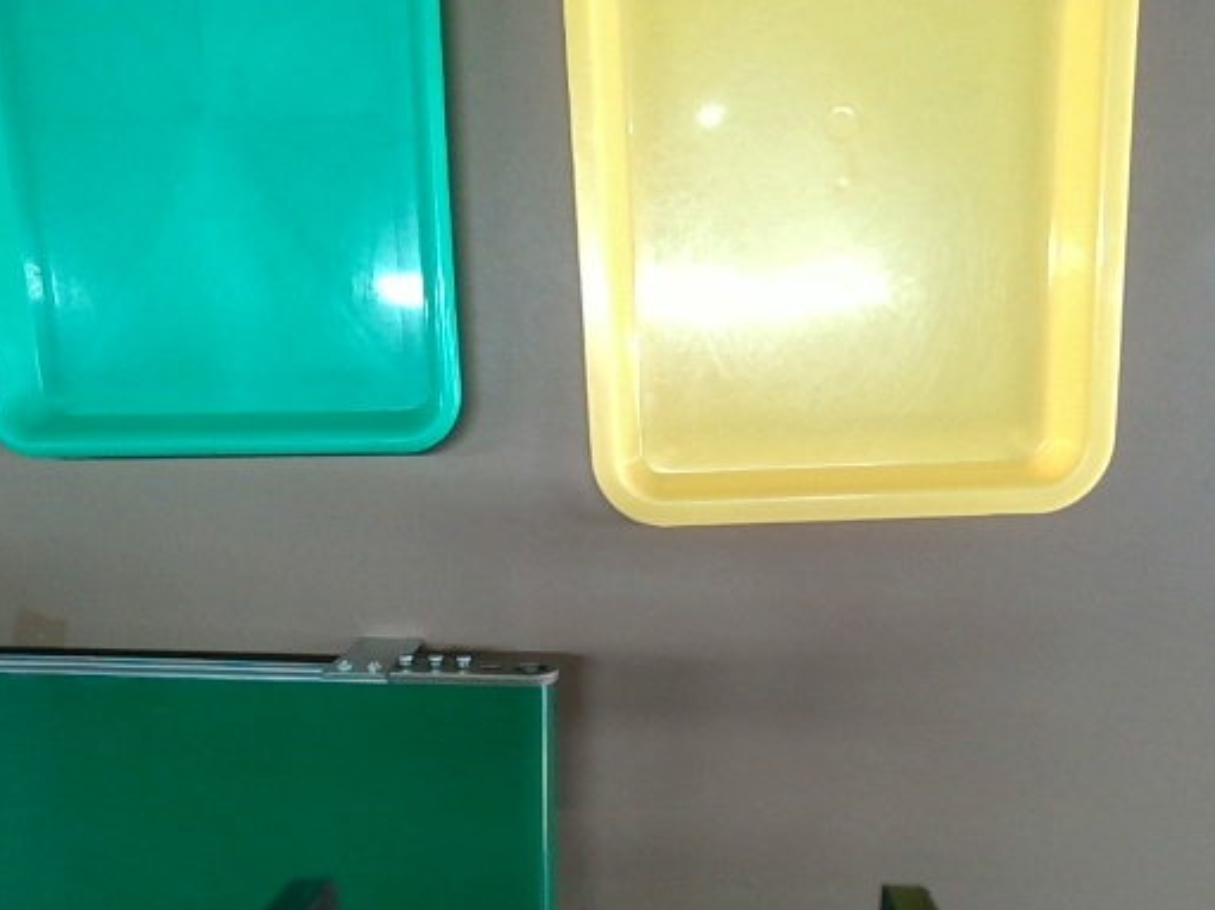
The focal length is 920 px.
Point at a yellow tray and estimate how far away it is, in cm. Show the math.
Location: (852, 264)
Opposite edges: (581, 263), (1123, 263)
Apparent size = 1123 - 581 = 542 px
Real size: about 26.6 cm
Distance from the camera = focal length * real size / apparent size = 920 * 26.6 / 542 = 45.2 cm
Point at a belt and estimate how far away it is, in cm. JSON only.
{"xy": [198, 799], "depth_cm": 46.5}
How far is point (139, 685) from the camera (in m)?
0.453
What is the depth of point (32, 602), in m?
0.517
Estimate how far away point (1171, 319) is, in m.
0.473
